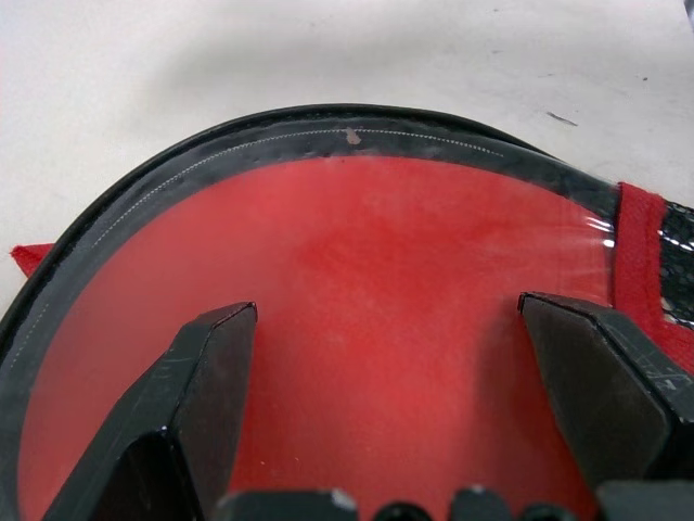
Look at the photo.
**distance camera the point at (52, 318)
Measure in inches.**
4.3

**I'm checking: the table tennis paddle seen at (358, 271) further than 3 inches from the camera? (yes/no)**
Yes.

**How far is the point at (560, 204) from the point at (59, 212) (inches)?**
6.8

**Would you say the point at (236, 92) or the point at (560, 204) is farther from the camera?**
point at (236, 92)

**Which of the point at (59, 212) and the point at (440, 254) is at the greater distance from the camera?**
point at (59, 212)

